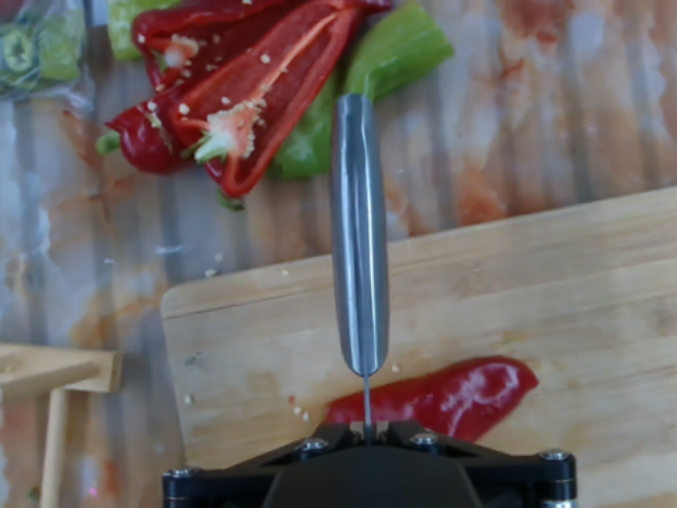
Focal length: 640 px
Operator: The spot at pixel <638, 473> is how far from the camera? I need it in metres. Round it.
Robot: 0.33 metres
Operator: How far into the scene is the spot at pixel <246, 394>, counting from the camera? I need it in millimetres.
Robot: 348 millimetres
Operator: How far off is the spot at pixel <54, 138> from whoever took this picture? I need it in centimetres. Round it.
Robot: 39 centimetres
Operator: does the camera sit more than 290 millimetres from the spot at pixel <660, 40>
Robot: yes
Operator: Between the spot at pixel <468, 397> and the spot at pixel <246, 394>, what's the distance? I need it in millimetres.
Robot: 120 millimetres
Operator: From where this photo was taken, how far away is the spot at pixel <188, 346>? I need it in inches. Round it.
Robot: 14 inches
